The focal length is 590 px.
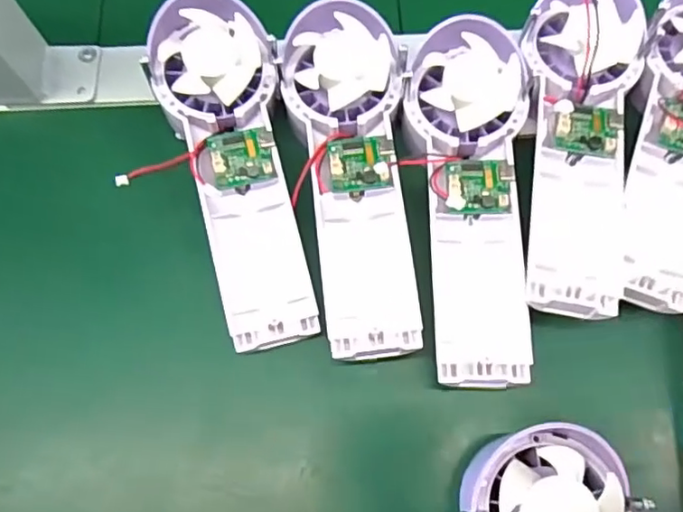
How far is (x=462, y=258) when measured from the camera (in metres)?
0.280

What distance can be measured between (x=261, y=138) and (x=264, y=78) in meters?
0.035

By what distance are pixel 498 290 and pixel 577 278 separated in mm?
35

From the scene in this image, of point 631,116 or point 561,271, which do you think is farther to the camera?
point 631,116

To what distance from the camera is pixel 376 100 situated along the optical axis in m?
0.308

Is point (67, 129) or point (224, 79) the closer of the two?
point (224, 79)

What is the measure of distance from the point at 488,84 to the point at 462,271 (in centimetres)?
9.8

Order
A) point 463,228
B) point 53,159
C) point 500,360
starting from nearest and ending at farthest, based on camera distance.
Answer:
point 500,360 → point 463,228 → point 53,159

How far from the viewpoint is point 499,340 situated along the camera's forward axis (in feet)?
0.866

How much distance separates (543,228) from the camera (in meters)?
0.272

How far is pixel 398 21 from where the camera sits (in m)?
1.141

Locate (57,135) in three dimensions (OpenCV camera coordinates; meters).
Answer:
(-0.246, -0.104, 0.520)

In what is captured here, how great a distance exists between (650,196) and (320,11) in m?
0.189

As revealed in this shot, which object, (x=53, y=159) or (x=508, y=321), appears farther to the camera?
(x=53, y=159)

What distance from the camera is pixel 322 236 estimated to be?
0.930 ft

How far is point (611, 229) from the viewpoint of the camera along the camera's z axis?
27.4 cm

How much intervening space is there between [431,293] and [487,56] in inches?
4.92

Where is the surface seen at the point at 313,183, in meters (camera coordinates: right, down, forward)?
(-0.013, -0.035, 0.288)

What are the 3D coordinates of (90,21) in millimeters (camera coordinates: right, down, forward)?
(-243, -228, 580)

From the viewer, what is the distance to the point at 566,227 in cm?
27.3

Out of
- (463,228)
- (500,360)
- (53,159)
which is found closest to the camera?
(500,360)

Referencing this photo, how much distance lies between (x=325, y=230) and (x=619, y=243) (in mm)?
137

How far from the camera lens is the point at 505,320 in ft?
0.875
